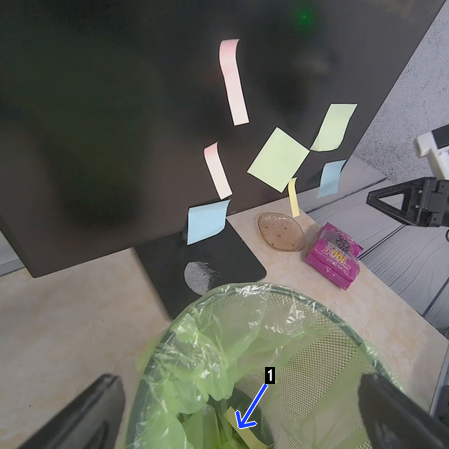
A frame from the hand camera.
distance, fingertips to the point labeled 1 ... 36.1 centimetres
